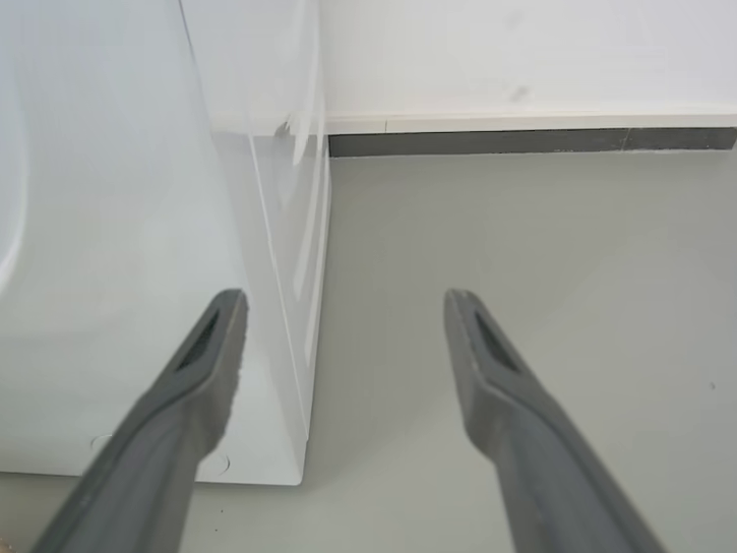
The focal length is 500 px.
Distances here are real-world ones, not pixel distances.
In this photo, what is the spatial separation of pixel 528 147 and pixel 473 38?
216 millimetres

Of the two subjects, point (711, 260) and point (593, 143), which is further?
point (593, 143)

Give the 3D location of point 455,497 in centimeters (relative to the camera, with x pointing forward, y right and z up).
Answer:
(47.7, 8.1, -20.7)

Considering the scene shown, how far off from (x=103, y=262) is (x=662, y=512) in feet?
1.655

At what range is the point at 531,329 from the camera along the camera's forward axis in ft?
2.017

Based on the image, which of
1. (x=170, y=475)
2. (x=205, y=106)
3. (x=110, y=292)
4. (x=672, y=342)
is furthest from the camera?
(x=672, y=342)

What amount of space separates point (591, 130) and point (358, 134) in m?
0.381

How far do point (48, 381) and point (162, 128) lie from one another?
23.3 cm

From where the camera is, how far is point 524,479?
0.247 ft

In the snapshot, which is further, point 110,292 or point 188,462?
point 110,292

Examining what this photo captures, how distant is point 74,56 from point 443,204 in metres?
0.652

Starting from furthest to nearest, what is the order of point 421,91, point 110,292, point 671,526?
point 421,91, point 671,526, point 110,292

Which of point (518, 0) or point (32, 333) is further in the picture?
point (518, 0)

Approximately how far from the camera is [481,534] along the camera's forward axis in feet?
1.489

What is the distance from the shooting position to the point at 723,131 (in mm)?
841

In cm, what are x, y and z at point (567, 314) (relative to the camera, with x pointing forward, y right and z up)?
(63.0, 24.1, -4.5)

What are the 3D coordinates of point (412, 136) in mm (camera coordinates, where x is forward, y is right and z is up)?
(857, 71, 239)

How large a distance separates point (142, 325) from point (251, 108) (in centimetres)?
13.6

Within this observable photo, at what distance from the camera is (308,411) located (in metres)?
0.480

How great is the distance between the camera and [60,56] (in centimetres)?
16.9

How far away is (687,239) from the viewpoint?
0.717 meters

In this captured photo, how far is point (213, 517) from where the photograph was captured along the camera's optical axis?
462 millimetres

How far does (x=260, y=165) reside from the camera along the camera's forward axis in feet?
0.918
